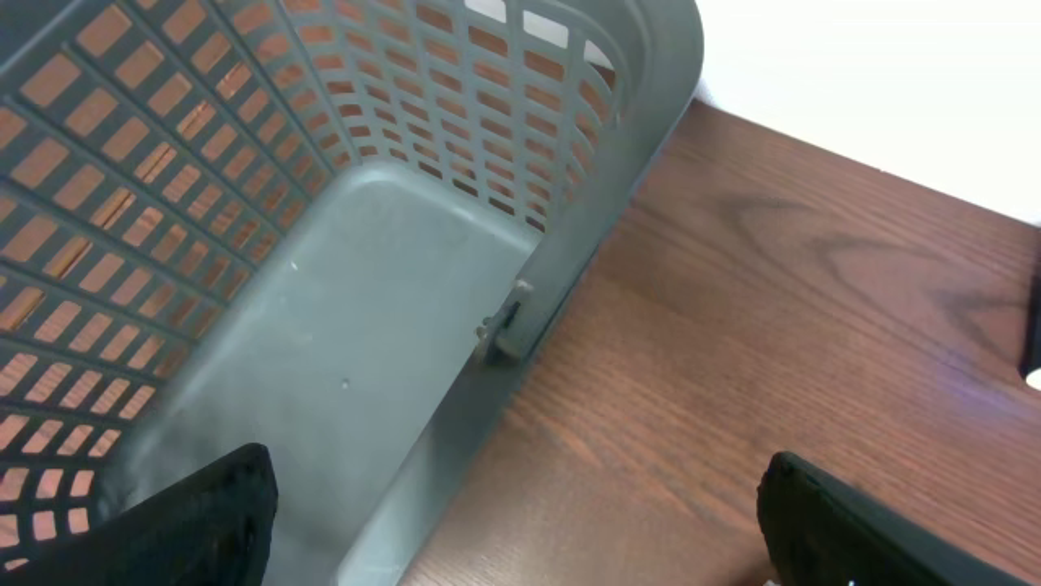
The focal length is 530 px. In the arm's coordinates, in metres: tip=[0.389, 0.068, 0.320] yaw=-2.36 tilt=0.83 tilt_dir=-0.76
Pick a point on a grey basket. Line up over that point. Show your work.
Grey basket: at (319, 179)
Where the gripper would land: (534, 494)
Offset right in the picture ≈ -0.184 m
Offset up in the picture ≈ 0.247 m
Picture right, in the arm's axes = (cos(yaw), sin(yaw)) = (cos(-2.36), sin(-2.36)) = (-0.710, -0.704)
Picture up, in the arm's axes = (-sin(yaw), cos(yaw)) = (0.704, -0.710)
Move = offset right · picture right + offset up · picture up = -0.184 · (-0.710, -0.704) + 0.247 · (0.704, -0.710) = (0.305, -0.046) m
New position = tip + move = (0.389, 0.068) + (0.305, -0.046) = (0.694, 0.022) m
Length of the move = √(0.305² + (-0.046)²) = 0.308 m
Lined up to begin with (within 0.02 m)? 0.308 ≥ 0.02, so no
